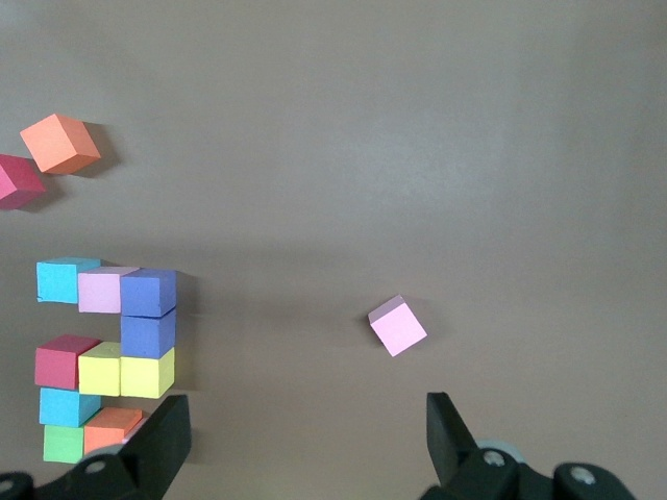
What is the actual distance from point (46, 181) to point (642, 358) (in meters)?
0.986

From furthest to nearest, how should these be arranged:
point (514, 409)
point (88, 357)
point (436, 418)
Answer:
1. point (514, 409)
2. point (88, 357)
3. point (436, 418)

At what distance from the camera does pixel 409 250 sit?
627 mm

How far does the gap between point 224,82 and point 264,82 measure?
0.060 meters

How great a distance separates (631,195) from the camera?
0.607m

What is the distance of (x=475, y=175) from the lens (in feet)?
2.004

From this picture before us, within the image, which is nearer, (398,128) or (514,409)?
(398,128)

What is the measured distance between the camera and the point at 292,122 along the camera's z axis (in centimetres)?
60.8

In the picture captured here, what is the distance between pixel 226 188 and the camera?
622 mm

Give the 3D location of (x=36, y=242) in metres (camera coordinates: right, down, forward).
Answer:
(-0.478, -0.015, 0.639)

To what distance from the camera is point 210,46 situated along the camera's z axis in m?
0.597

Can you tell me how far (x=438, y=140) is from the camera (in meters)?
0.606

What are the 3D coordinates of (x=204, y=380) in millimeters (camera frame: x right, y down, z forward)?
(-216, 212, 662)

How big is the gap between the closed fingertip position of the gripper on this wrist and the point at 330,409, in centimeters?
53.8

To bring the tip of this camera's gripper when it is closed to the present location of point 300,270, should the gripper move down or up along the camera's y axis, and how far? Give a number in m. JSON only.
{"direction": "up", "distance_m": 0.031}

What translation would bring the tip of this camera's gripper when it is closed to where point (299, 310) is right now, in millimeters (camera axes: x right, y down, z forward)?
(-47, 34, 479)

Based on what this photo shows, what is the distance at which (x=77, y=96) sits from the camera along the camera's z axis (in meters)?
0.610

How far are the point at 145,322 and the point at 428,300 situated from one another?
16.90 inches

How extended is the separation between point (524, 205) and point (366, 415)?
0.418 metres

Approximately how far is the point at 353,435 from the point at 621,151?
610mm

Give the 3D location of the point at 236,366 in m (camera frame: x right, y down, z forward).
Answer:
(-0.163, 0.187, 0.657)

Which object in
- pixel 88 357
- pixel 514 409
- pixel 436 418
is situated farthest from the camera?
pixel 514 409

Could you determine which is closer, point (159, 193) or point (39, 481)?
point (159, 193)

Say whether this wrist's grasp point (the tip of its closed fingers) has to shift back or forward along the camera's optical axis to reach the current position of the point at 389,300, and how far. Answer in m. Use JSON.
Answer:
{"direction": "forward", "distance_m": 0.466}

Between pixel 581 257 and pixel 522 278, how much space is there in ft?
0.310

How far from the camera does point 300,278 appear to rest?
637 mm

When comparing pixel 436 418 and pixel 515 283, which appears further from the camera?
pixel 515 283
